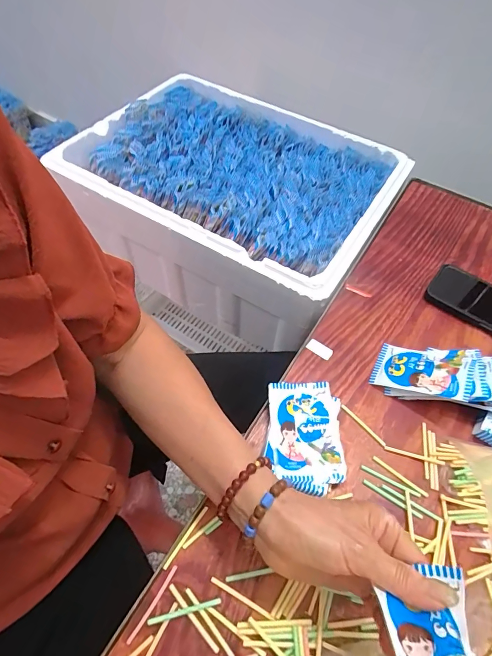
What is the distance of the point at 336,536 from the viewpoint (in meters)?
0.242

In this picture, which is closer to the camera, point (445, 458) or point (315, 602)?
point (315, 602)

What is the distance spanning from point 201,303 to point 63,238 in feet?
1.437

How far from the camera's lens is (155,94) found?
2.513ft

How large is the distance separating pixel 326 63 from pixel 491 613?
2.057 feet

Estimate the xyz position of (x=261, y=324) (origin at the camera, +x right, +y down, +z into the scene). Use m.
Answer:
(0.027, -0.007, 0.624)

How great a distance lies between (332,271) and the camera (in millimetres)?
525

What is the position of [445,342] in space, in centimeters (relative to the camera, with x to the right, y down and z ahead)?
(27.1, 2.0, 48.6)

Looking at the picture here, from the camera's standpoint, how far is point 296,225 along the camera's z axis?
0.624 meters

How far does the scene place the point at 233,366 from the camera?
62.5 cm

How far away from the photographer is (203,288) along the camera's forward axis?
0.644m

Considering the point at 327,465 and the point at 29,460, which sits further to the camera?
the point at 327,465

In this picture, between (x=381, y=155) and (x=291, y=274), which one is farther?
(x=381, y=155)

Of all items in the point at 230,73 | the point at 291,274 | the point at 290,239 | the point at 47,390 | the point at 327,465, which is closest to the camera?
the point at 47,390

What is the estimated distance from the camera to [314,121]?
0.738 metres

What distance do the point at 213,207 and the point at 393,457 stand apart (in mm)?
479

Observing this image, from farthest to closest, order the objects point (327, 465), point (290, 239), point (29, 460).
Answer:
1. point (290, 239)
2. point (327, 465)
3. point (29, 460)

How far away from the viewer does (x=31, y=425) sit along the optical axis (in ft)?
0.912

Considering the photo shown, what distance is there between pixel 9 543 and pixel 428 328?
52.9 centimetres

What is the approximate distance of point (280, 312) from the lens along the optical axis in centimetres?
56.7

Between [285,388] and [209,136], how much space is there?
0.597 meters

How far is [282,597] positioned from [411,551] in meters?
0.133

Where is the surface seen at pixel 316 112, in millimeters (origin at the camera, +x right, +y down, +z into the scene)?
(134, -409, 680)
